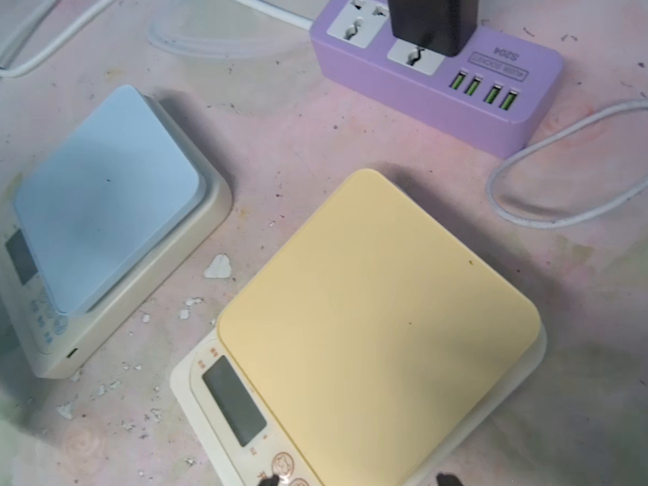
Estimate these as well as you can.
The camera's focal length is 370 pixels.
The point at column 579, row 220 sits 19 cm from the camera.
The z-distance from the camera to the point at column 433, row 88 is 22 cm.
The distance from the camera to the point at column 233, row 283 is 25 cm.
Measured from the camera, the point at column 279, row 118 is 29 cm away.
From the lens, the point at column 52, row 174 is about 30 cm away.
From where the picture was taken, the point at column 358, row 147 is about 26 cm away.
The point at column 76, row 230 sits 27 cm from the camera.
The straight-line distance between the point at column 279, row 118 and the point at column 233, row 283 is 12 cm.
